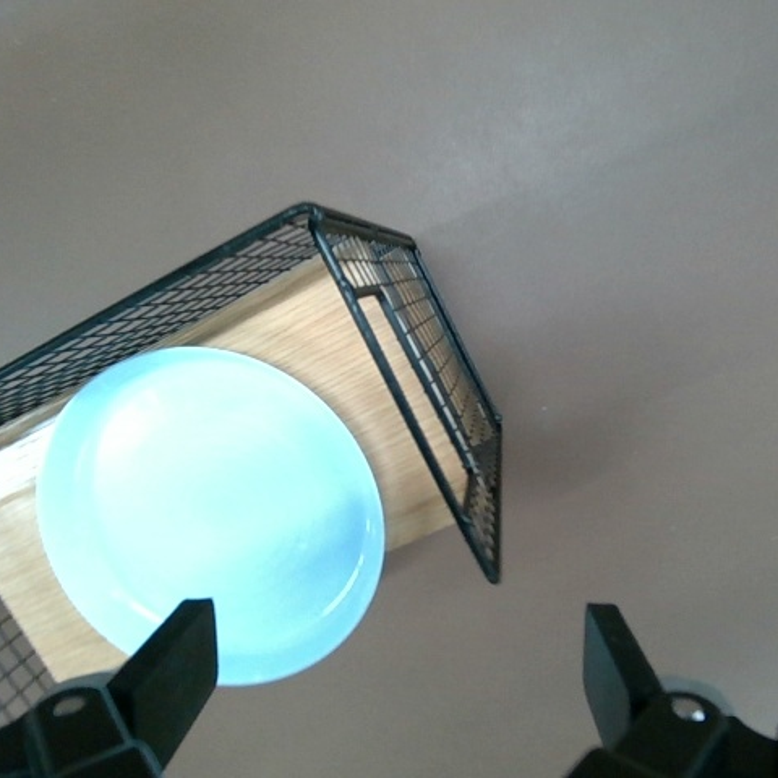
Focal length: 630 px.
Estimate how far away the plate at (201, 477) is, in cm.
33.9
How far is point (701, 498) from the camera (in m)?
0.480
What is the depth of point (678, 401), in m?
0.467
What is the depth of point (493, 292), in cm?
46.4
